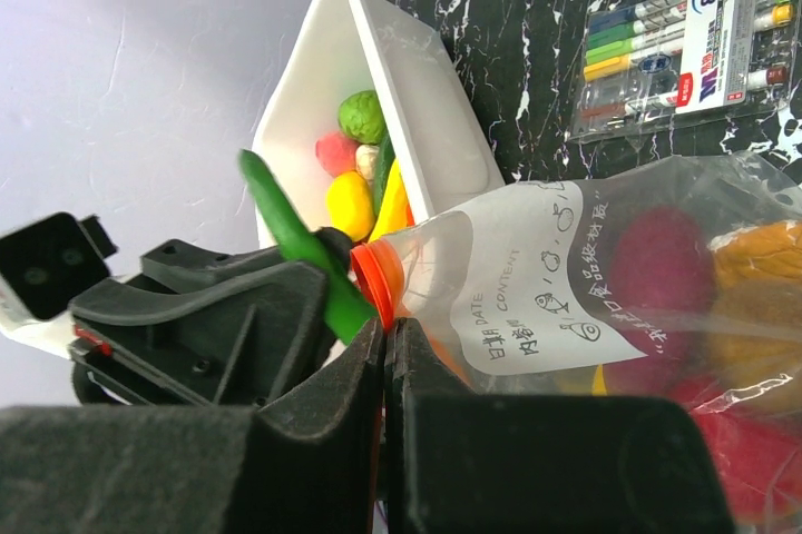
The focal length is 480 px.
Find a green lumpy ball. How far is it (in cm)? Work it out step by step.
Position in the image: (360, 110)
Edges: (353, 95), (368, 144)
Span in the image = sqrt((368 - 353)^2 + (144 - 95)^2) = 51 px
Actual span: about 6.3 cm
Distance = focal length * actual span / span in the image = 480 * 6.3 / 51 = 59.3 cm
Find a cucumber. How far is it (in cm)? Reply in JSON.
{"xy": [377, 194], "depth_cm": 61.9}
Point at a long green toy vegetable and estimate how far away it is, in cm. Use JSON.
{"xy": [350, 310], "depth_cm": 17.5}
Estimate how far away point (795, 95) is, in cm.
27.9
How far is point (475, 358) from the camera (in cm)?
15.4
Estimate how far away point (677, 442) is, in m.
0.03
